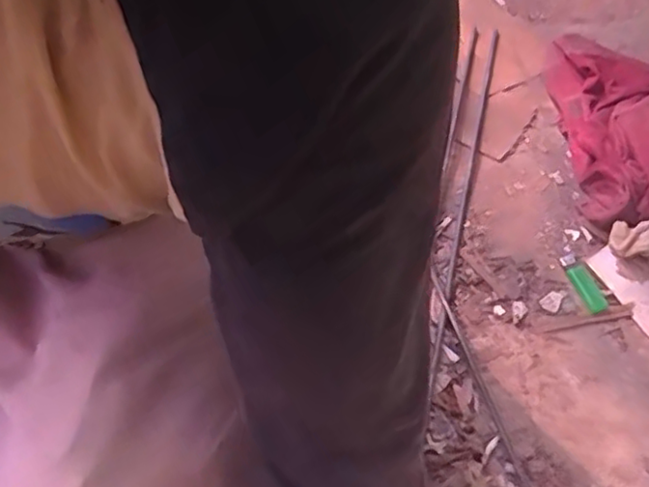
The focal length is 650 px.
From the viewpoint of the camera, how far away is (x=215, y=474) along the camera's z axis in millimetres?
356

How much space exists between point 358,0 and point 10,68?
0.106 meters

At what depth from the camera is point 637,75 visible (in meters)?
0.932

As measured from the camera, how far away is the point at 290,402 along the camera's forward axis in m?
0.311

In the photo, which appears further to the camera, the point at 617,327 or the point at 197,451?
the point at 617,327

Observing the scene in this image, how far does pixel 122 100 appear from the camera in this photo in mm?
200

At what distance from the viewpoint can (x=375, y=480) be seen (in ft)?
1.041

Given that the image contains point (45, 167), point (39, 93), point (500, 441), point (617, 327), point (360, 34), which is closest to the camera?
point (360, 34)

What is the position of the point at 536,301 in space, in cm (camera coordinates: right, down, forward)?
(25.3, 7.0, 77.2)

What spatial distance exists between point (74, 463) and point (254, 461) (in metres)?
0.093

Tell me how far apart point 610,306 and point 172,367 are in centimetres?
57.8

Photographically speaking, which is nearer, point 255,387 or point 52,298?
point 255,387

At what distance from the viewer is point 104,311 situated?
1.180ft

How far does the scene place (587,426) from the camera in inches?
27.11

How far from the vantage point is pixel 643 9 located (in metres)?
1.060

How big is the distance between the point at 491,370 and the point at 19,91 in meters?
0.618

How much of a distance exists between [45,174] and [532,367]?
2.002ft

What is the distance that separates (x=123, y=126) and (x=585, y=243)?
0.718 m

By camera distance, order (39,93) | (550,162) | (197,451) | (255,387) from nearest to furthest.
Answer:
1. (39,93)
2. (255,387)
3. (197,451)
4. (550,162)

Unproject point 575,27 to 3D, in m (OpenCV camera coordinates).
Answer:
(0.415, -0.358, 1.074)

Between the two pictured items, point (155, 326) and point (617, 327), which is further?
point (617, 327)

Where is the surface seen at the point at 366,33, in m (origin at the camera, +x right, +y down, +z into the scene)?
(0.011, -0.056, 0.174)

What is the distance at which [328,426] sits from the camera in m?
0.314
